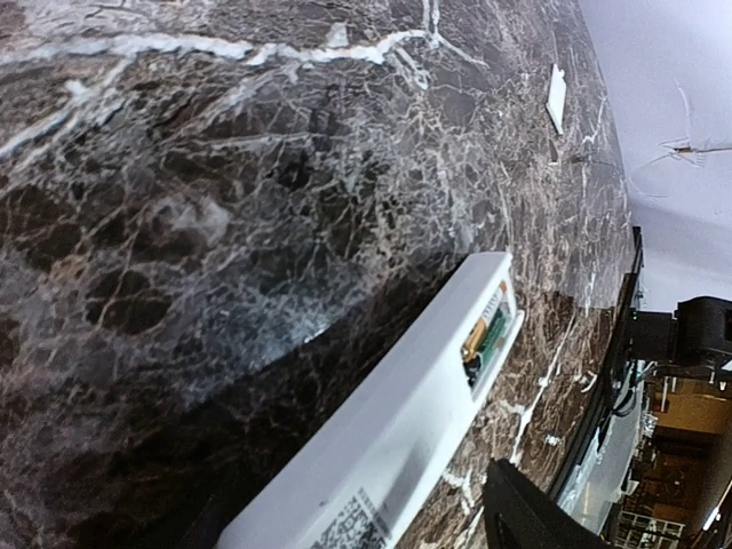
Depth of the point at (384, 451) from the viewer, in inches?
~3.5in
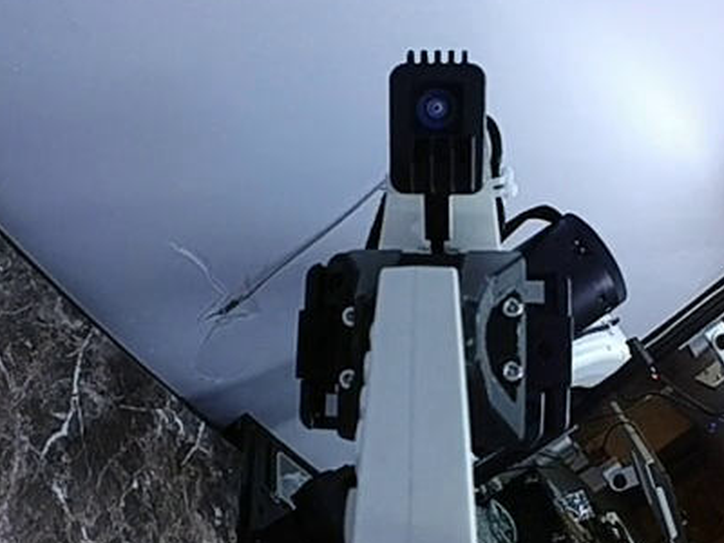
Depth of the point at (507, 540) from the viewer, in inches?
~136.3in
